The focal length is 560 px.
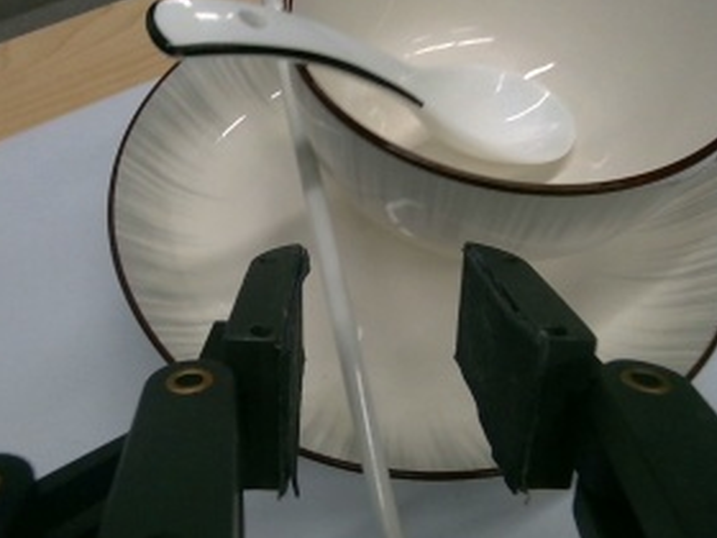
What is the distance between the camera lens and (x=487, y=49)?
17.8 cm

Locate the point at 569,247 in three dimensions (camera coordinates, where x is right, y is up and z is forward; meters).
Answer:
(0.048, 0.005, 0.131)

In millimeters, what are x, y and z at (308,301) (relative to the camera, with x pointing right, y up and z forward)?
(-15, -9, 164)

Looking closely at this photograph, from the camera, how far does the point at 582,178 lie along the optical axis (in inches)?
6.77

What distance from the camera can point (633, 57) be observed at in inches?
6.32

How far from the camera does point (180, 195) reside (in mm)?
175

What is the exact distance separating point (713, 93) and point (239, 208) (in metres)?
0.13

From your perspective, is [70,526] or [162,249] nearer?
[70,526]

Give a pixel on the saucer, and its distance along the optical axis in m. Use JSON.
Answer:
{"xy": [195, 221], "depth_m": 0.174}

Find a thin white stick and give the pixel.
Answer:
(334, 288)

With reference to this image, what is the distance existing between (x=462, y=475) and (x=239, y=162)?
123 mm

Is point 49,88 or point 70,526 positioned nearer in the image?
point 70,526

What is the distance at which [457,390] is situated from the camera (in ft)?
0.50

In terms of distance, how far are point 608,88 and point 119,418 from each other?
0.17 meters

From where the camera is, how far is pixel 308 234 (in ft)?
0.58

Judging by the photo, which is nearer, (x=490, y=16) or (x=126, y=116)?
(x=490, y=16)

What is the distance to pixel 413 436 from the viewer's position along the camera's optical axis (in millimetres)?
136

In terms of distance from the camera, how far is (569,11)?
168 millimetres

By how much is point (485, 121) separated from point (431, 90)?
0.03 meters
